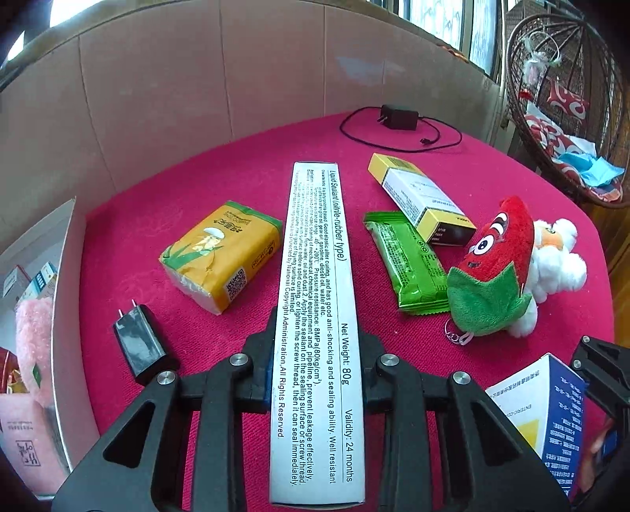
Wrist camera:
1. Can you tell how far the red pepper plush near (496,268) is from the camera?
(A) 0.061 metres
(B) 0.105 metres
(B)
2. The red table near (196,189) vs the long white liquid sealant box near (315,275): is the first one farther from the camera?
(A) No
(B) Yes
(B)
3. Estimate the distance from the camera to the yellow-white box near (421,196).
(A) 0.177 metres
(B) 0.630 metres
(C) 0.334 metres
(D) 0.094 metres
(A)
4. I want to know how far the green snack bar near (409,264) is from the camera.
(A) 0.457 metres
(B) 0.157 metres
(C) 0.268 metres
(B)
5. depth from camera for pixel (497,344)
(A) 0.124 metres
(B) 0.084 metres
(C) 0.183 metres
(A)
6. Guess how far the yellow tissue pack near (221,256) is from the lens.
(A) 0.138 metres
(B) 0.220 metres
(A)
